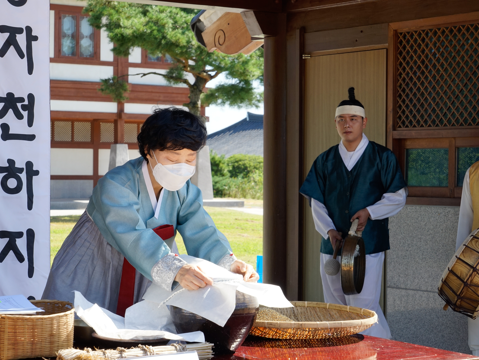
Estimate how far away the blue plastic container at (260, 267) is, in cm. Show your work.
Edges: (259, 255), (259, 282)
Physical size ~ 26.0 cm
Size in pixels = 282 - 255 = 27 px
Focal length ~ 640 px
Depth = focal length * physical size / size in pixels = 640 * 26.0 / 27 = 616.3 cm
